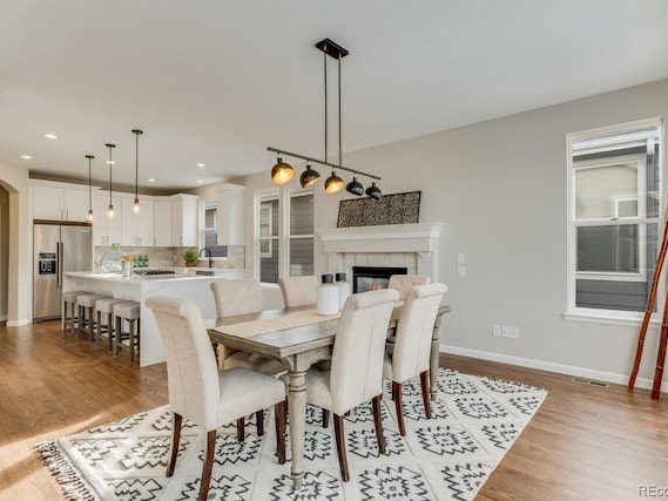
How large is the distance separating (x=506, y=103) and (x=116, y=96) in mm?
3557

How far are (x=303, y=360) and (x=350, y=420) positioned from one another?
97 centimetres

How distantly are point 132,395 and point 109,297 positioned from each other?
2.48 meters

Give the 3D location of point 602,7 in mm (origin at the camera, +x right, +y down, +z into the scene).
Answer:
(1558, -1409, 2281)

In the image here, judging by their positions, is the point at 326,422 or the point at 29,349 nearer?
the point at 326,422

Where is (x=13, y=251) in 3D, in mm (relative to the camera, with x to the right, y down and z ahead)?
(-5122, 18, 6363)

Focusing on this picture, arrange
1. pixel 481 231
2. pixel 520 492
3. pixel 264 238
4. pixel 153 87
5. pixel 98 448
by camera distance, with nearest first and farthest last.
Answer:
1. pixel 520 492
2. pixel 98 448
3. pixel 153 87
4. pixel 481 231
5. pixel 264 238

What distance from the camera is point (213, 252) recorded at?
7803 millimetres

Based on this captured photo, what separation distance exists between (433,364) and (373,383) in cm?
109

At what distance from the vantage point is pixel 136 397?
328 cm

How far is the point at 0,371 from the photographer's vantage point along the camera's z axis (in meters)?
3.96

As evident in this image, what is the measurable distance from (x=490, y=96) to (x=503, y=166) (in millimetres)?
832

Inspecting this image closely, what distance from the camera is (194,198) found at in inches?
313

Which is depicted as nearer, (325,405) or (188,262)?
(325,405)

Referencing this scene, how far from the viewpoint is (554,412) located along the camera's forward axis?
2.91 m

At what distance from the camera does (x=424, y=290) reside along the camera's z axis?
98.6 inches

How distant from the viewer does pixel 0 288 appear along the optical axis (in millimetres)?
6786

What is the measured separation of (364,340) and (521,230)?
263 centimetres

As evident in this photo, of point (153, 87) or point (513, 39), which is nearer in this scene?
point (513, 39)

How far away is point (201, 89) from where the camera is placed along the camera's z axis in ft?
11.1

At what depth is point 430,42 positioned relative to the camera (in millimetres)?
2647

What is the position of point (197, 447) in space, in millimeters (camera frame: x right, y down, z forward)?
(-834, 1208, 2430)

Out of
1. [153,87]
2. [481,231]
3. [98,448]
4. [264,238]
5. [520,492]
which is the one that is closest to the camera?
[520,492]
